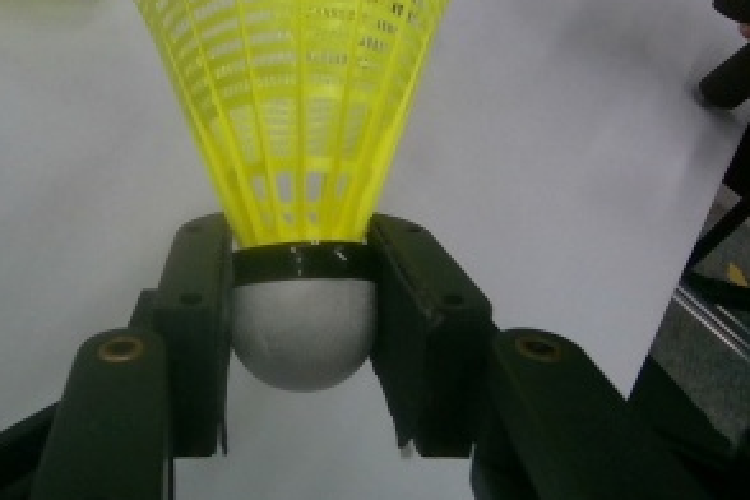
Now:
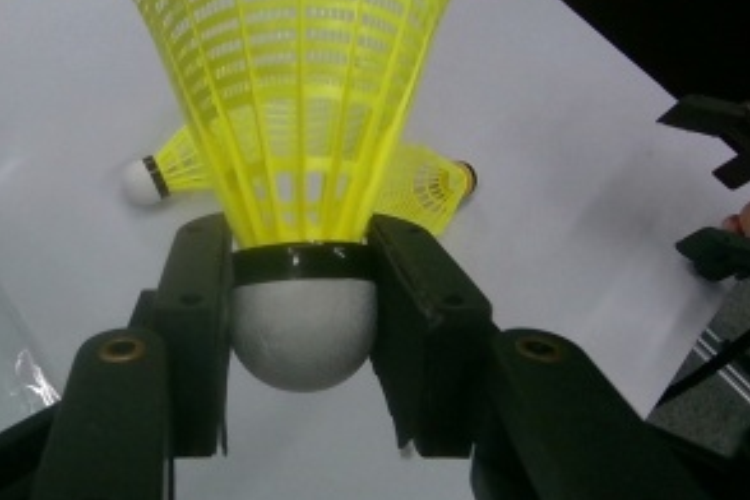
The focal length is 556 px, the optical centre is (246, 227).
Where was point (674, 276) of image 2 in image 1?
[680, 108]
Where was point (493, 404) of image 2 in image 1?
on the gripper
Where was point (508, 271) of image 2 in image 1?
[475, 98]
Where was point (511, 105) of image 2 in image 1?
out of view
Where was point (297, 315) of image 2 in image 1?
moved
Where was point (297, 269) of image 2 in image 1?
moved
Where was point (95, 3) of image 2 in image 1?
out of view
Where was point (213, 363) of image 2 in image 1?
on the gripper
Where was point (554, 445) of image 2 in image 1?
on the gripper
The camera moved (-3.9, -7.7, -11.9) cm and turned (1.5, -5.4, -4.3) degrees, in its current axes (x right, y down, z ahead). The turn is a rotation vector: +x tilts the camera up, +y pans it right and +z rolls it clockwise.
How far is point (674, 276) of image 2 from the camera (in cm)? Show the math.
Match in image 1: (680, 108)
Lens distortion: small
Without the rotation = (680, 108) rotated by (-1.5, 5.4, 4.3) degrees = (777, 151)
Disparity in y = 151 - 276 = -125 px
Pixels from centre = 151 - 227 = -76 px
Depth = (focal length * move down - pixels from centre * move ahead) / disparity = (556 * (-7.7) - (-76) * (-11.9)) / (-125) = (-4281.2 - 904.4) / (-125) = -5185.6 / (-125) = 41.5 cm
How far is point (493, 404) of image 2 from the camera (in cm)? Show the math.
Match in image 1: it moves with the camera, so can't triangulate
Depth: about 7.0 cm
